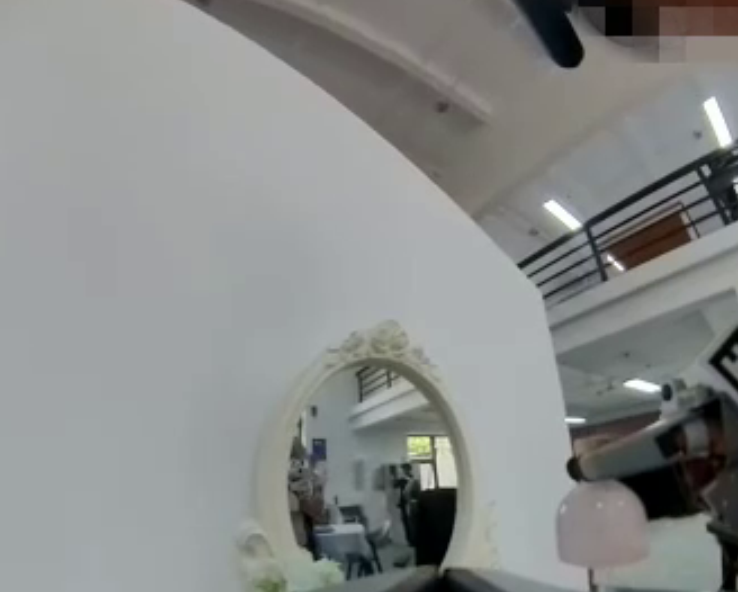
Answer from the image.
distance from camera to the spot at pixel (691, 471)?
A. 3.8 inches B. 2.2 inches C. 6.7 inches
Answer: C.
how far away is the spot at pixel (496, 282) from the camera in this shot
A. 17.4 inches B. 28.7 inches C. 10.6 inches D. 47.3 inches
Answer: D.
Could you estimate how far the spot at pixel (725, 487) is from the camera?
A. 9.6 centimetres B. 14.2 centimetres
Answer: B.
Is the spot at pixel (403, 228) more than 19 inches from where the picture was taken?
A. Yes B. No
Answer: A.
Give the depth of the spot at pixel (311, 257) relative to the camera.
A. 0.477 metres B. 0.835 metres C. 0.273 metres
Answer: B.
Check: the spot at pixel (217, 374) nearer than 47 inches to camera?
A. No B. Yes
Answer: B.
